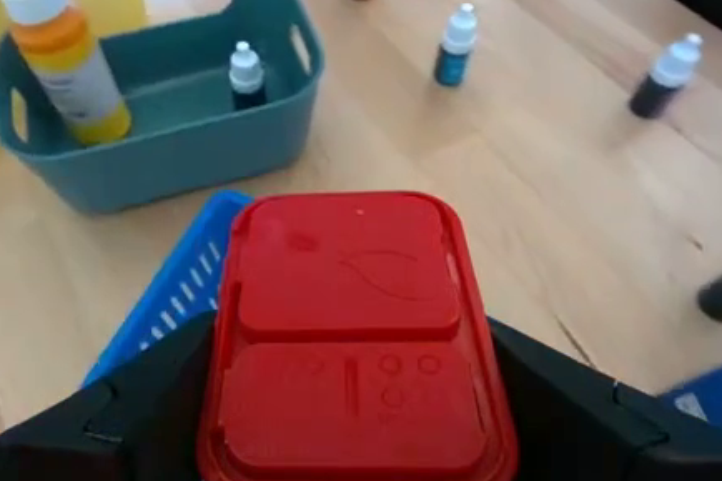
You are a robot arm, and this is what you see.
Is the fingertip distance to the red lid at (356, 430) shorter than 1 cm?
No.

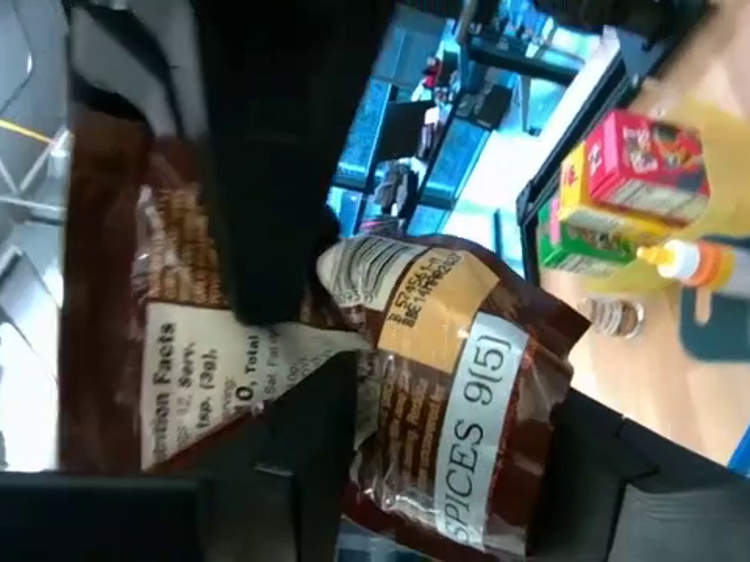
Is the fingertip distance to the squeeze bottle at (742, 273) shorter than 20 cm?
No.

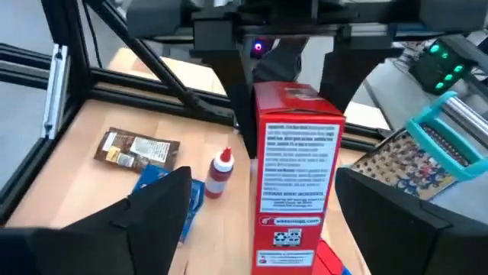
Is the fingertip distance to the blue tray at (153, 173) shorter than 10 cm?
No.

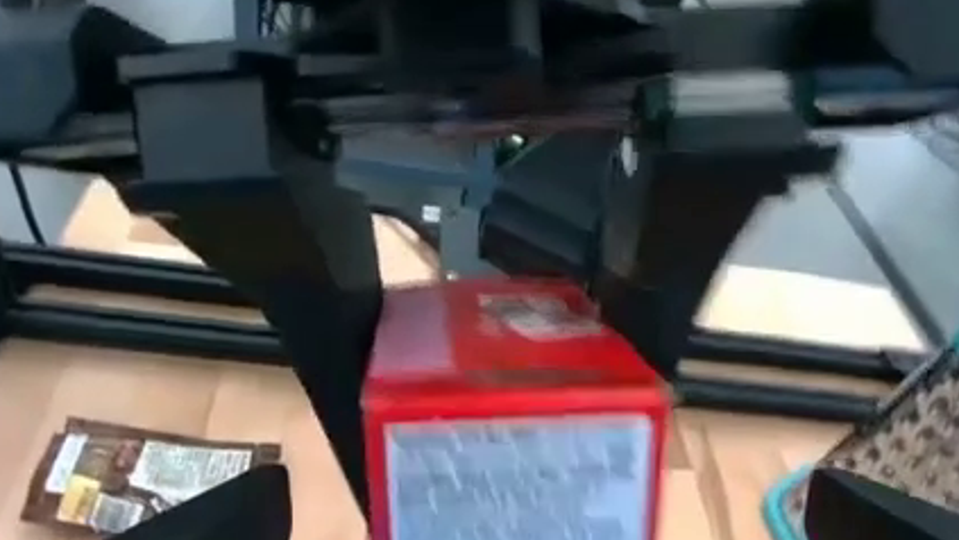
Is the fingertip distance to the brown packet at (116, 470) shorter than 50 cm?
Yes.

